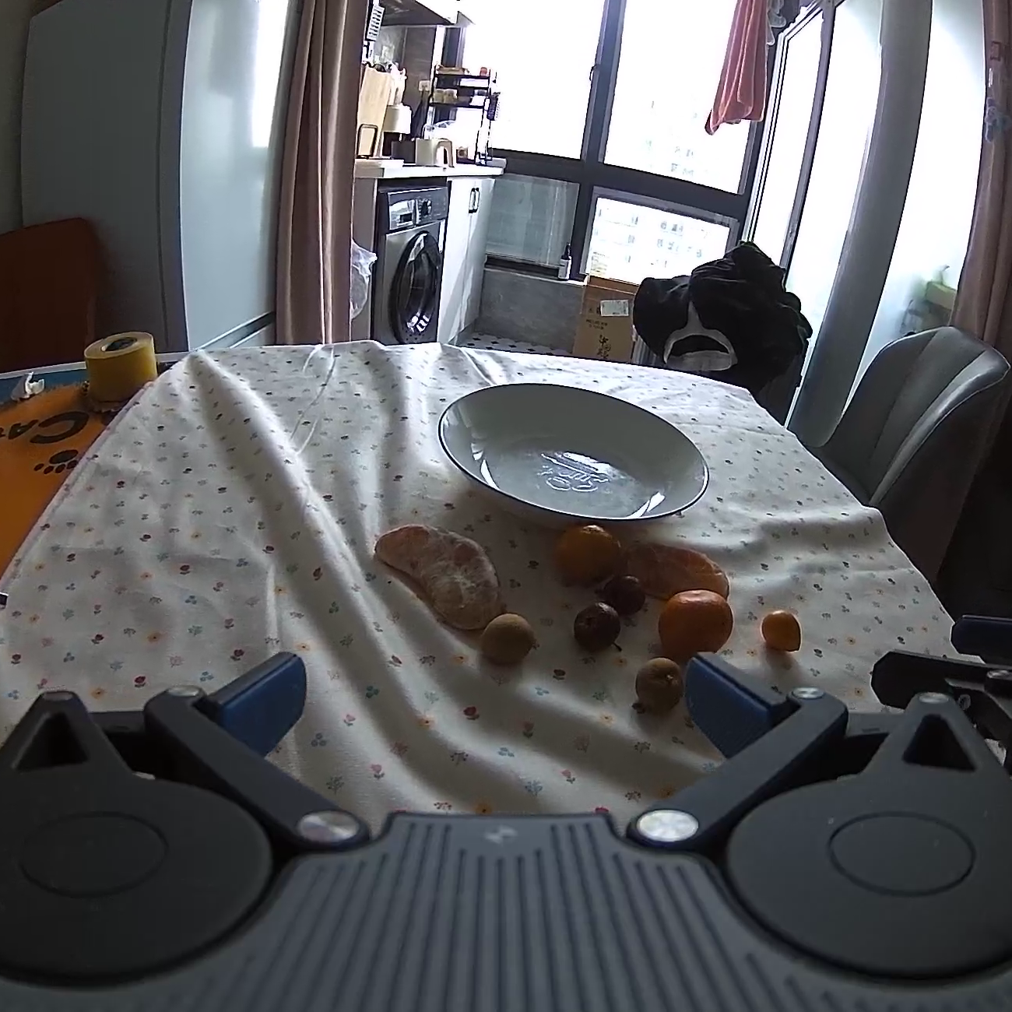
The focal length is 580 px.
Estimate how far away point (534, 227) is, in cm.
281.6
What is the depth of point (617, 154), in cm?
245.3
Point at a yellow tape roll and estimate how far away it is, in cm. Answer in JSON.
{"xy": [122, 363], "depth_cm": 48.7}
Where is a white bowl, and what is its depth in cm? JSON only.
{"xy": [563, 451], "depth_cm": 48.7}
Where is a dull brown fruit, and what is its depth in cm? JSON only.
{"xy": [658, 683], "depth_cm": 27.9}
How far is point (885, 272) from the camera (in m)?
1.096
